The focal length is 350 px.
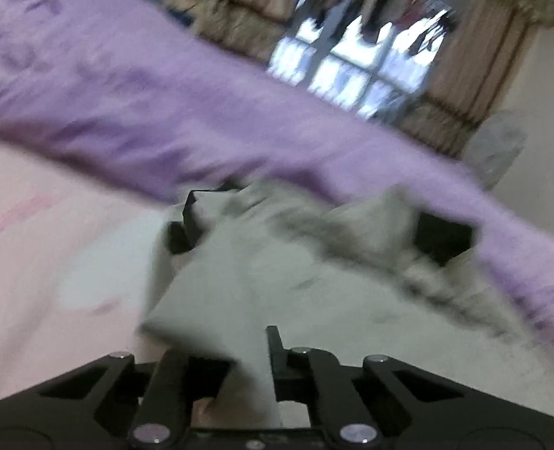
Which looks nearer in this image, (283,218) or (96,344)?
(96,344)

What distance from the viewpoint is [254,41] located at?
1.952 m

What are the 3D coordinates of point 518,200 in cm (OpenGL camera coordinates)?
(154.3, 17.9, -184.3)

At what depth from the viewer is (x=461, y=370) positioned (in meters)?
0.274

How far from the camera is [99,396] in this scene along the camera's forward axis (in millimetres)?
64

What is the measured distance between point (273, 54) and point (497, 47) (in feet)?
5.312

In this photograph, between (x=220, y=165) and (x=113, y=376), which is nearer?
(x=113, y=376)

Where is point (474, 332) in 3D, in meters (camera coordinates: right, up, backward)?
(0.231, -0.120, -0.345)

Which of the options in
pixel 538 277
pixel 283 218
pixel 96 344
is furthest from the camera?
pixel 538 277

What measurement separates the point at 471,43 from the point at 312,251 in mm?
2456

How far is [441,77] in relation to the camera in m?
2.064

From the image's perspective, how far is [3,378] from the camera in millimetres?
141

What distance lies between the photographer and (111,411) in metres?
0.066

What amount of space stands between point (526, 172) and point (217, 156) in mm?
2245

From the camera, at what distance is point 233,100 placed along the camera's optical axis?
1.833 feet

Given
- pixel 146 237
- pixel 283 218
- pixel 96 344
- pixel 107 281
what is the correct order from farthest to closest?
pixel 283 218
pixel 146 237
pixel 107 281
pixel 96 344

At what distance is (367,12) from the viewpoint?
2.454 m

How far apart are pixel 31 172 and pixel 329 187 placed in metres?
0.334

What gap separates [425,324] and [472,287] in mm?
129

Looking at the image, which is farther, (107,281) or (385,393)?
(107,281)

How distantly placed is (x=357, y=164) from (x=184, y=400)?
1.743 ft

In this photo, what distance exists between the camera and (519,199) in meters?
1.831

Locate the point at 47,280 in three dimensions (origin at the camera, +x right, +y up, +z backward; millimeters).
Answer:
(-167, -38, -213)
